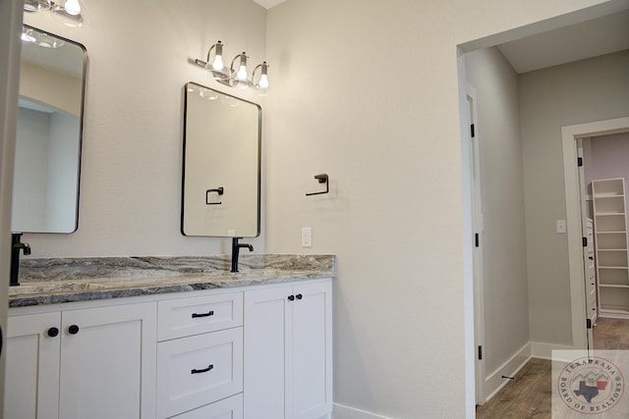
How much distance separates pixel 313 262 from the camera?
254cm

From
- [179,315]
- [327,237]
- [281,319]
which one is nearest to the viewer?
[179,315]

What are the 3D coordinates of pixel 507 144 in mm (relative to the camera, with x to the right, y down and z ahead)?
(1747, -587, 3689)

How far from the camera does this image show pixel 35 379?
122cm

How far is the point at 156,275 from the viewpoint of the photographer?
2141 millimetres

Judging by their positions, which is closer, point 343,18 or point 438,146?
point 438,146

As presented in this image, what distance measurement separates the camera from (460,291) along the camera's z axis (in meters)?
1.99

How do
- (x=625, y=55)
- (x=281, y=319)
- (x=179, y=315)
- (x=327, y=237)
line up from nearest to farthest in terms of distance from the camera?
1. (x=179, y=315)
2. (x=281, y=319)
3. (x=327, y=237)
4. (x=625, y=55)

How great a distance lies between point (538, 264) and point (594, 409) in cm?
153

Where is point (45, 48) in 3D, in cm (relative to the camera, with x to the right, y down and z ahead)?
(-119, -71, 181)

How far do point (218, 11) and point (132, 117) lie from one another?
38.6 inches

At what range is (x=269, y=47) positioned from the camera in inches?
115

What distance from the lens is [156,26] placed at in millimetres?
2240

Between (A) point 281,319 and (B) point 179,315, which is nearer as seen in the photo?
(B) point 179,315

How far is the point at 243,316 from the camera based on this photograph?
1.87 meters

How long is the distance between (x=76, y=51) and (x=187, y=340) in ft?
4.65

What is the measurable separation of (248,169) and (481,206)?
1.69m

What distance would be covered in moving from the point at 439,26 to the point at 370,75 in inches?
18.0

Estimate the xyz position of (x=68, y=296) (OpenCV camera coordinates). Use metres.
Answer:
(-0.78, 0.28, 1.30)

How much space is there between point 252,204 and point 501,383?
7.61ft

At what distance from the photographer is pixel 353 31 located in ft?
8.21

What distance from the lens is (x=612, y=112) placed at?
11.8ft

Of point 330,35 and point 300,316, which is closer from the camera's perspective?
point 300,316
